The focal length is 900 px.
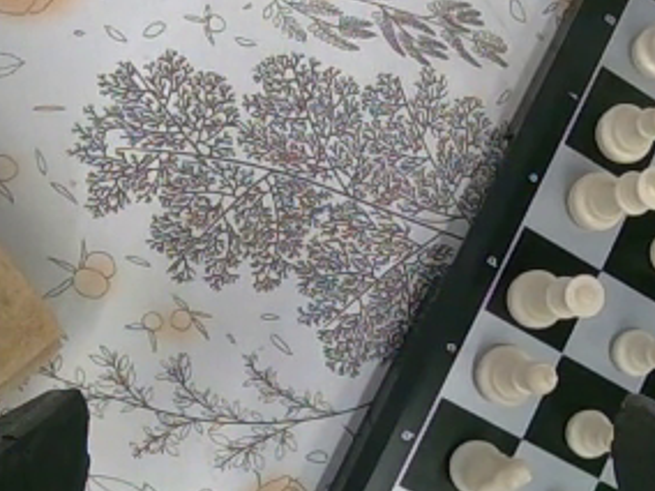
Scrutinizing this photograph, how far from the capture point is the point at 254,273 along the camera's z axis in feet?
0.962

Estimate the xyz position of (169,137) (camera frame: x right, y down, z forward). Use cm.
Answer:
(-5.0, -3.4, 29.1)

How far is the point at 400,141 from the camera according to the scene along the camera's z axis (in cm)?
30.7

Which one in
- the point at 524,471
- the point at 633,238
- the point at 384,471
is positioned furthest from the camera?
the point at 633,238

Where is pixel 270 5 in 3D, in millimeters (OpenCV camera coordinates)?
(-18, -79, 302)

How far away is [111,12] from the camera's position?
291mm

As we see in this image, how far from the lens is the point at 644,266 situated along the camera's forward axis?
304mm

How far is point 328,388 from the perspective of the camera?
0.966 ft

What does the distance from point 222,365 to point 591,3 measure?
0.576 ft

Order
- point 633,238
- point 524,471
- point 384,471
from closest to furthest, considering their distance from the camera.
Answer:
point 524,471
point 384,471
point 633,238

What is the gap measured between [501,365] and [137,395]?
11.5cm

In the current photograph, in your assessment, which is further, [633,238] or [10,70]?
[633,238]

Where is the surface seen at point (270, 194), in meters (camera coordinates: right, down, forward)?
(-0.018, -0.016, 0.297)

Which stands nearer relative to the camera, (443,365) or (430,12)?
(443,365)

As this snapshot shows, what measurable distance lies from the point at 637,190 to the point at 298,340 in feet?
0.379

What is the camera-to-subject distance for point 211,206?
11.50 inches

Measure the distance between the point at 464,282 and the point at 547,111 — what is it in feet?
0.214

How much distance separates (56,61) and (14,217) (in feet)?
0.167

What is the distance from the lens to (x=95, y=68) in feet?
0.946

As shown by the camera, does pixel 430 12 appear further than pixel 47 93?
Yes

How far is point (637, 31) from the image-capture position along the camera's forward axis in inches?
12.27

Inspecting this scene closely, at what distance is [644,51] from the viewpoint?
1.006ft

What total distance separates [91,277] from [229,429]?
65mm
